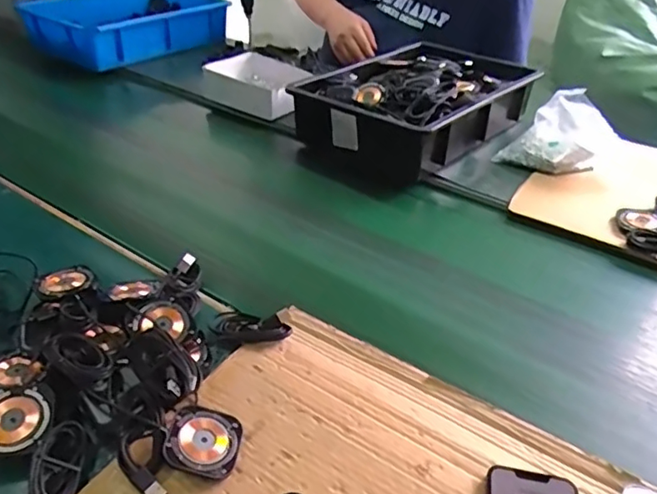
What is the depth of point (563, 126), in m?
0.899
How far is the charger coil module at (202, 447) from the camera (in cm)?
48.1
